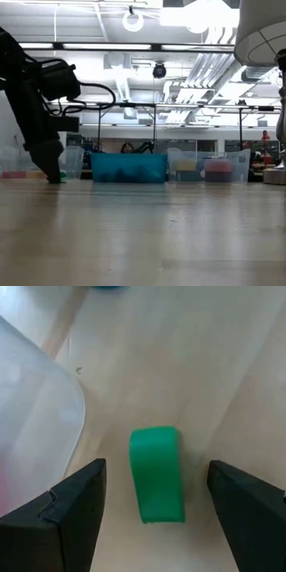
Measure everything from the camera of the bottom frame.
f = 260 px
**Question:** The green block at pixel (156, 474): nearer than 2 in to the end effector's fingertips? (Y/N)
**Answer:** Y

